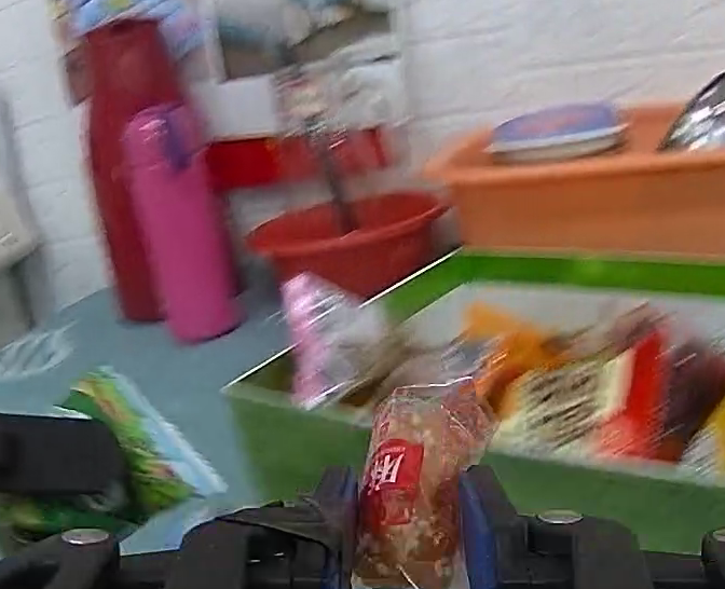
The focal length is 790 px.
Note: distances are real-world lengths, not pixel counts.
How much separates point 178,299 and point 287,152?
0.602ft

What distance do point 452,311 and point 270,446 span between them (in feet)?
0.602

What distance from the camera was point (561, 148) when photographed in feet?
1.812

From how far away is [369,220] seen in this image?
734 mm

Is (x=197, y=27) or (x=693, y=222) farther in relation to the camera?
(x=197, y=27)

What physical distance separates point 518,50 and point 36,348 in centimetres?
53.9

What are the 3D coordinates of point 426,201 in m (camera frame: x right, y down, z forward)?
(0.058, -0.085, 0.730)

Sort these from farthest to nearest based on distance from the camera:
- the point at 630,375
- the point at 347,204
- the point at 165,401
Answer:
the point at 347,204
the point at 165,401
the point at 630,375

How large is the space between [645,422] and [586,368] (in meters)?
0.037

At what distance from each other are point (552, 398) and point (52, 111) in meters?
0.750

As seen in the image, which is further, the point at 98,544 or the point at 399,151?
the point at 399,151

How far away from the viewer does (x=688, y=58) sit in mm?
664

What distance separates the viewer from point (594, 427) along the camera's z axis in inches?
11.07

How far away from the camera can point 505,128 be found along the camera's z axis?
2.009 feet

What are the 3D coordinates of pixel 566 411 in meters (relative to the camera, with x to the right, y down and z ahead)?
(0.077, 0.044, 0.295)

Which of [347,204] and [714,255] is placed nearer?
[714,255]

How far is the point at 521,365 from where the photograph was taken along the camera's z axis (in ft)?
1.083

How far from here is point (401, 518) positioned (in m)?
0.127

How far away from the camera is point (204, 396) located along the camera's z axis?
54.5cm

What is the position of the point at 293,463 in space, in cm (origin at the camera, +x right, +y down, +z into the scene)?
(-3.2, 7.7, 36.1)

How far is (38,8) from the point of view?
82.1 centimetres

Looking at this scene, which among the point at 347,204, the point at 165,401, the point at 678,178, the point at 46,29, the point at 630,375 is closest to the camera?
the point at 630,375

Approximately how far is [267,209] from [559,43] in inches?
13.08
